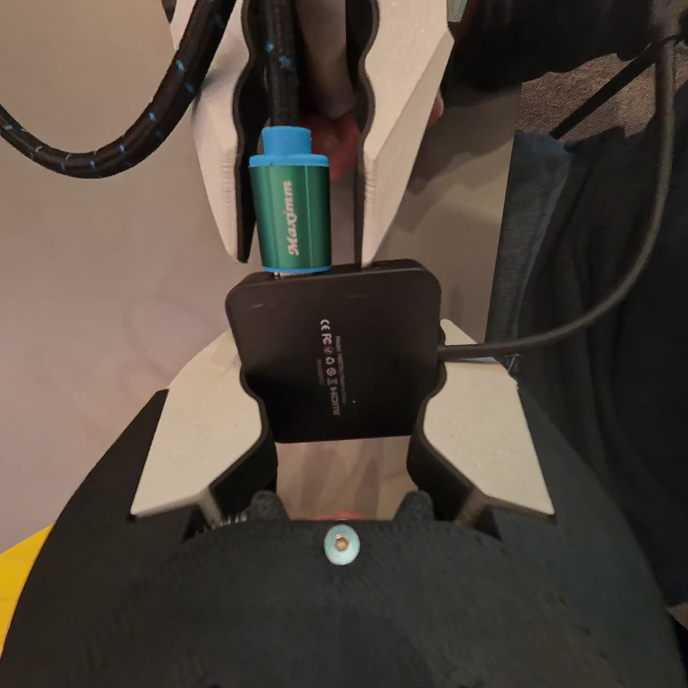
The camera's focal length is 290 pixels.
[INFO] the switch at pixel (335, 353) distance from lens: 8.9cm
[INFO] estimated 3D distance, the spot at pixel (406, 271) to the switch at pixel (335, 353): 3.2cm
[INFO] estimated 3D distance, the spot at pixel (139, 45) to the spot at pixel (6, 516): 37.4cm
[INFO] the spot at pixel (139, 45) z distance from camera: 21.0cm
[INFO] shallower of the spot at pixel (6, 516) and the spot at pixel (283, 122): the spot at pixel (283, 122)
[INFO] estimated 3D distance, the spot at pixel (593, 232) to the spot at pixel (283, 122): 24.2cm
